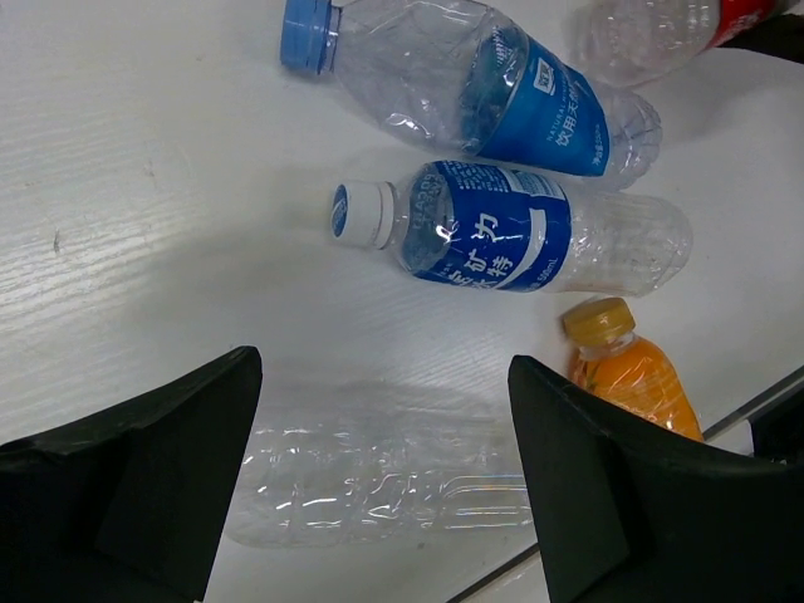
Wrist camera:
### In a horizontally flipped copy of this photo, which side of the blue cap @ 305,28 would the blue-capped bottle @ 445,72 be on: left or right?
left

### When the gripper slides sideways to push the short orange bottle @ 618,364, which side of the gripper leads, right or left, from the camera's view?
right

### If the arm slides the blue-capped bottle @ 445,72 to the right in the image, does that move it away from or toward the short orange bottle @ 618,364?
toward

